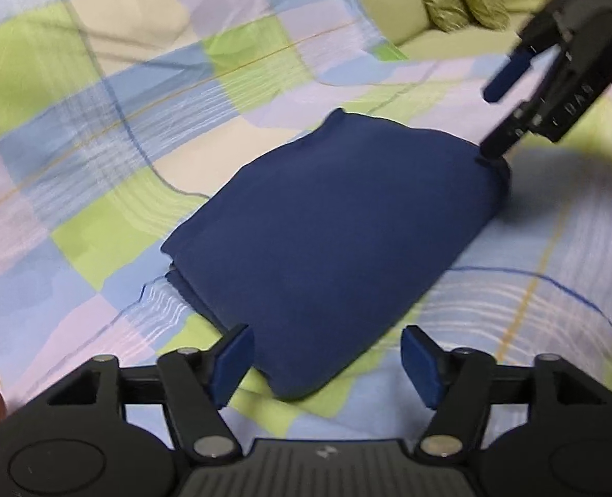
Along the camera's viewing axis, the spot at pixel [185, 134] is 21 inches out.
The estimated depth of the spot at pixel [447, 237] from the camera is 10 inches.
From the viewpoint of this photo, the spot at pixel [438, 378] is 4 inches away.
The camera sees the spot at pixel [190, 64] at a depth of 20 inches.
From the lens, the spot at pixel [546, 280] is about 8 inches away.
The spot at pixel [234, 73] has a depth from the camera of 22 inches.
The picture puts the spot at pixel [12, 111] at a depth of 14 inches.
